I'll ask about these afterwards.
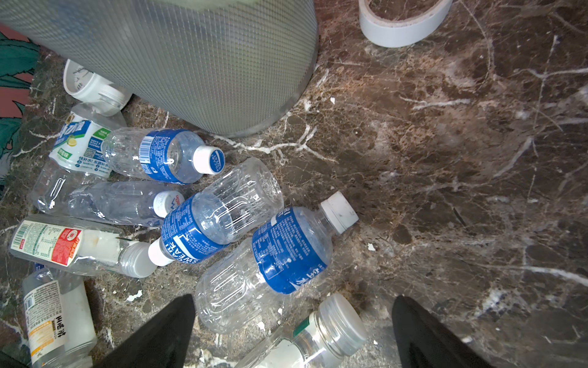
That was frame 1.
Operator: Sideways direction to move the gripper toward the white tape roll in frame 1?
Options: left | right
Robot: right
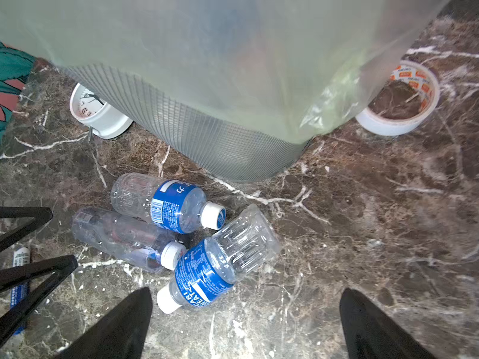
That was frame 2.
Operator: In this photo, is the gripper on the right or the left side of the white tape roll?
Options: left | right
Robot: left
